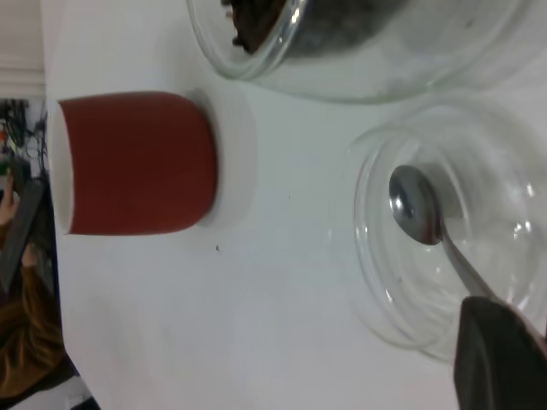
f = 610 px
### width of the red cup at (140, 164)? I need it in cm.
11.0 centimetres wide.

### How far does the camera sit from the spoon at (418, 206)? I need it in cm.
Around 21.1 centimetres.

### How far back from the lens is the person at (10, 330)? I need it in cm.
197.9 centimetres from the camera.

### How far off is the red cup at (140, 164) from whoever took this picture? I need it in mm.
Its depth is about 352 millimetres.

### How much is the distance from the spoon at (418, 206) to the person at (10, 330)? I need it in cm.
Around 205.6 centimetres, point to point.

